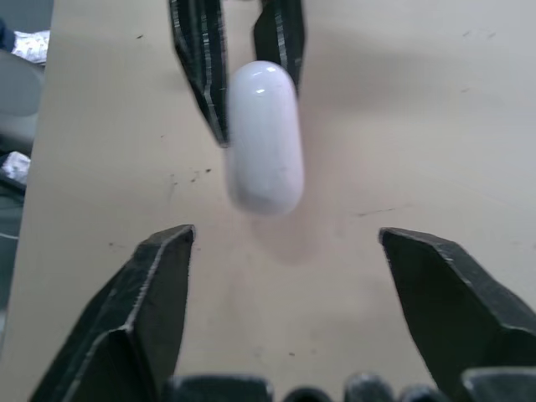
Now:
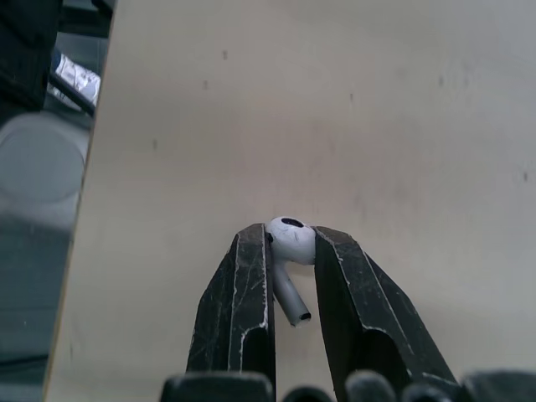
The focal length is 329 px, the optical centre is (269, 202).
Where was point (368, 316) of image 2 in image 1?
on the gripper
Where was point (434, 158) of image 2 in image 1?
out of view
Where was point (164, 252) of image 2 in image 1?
out of view
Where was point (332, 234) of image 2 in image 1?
on the gripper
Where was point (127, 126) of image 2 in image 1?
out of view
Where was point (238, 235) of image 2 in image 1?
on the gripper
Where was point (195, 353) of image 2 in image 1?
on the gripper
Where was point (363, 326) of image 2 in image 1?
on the gripper
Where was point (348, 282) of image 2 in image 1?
on the gripper
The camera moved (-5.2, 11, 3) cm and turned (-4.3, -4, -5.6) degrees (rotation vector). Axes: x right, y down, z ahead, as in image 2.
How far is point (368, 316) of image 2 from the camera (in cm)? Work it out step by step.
Match in image 1: it moves with the camera, so can't triangulate
Depth by eye ≈ 6.0 cm
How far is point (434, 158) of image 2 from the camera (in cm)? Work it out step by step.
Match in image 1: out of view, so can't triangulate
Depth by eye ≈ 11.3 cm
